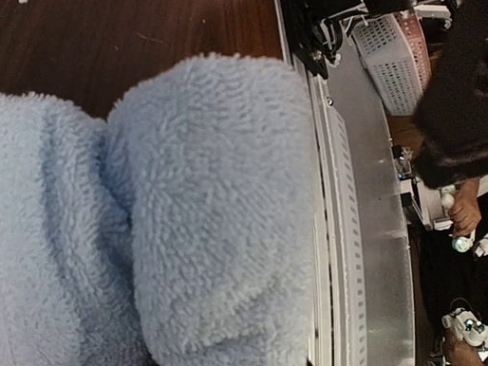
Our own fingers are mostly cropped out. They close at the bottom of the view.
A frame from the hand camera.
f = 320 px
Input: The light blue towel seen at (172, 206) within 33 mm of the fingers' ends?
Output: No
